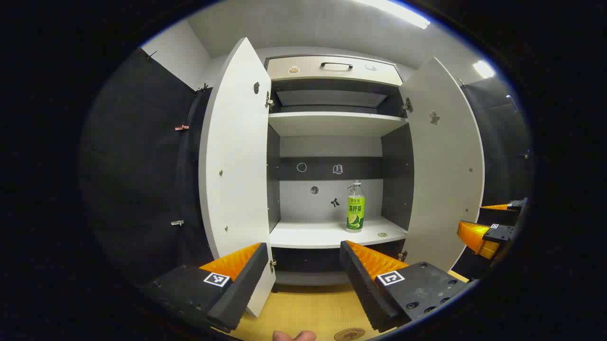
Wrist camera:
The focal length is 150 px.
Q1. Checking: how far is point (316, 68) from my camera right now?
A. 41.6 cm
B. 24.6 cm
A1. A. 41.6 cm

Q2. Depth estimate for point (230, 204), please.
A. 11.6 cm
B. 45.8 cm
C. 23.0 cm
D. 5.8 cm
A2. C. 23.0 cm

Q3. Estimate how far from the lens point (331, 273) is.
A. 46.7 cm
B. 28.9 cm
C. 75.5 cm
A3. A. 46.7 cm

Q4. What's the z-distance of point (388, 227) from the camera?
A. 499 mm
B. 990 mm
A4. A. 499 mm

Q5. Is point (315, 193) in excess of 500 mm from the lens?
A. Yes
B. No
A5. A. Yes

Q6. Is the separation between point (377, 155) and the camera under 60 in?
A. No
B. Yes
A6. B. Yes

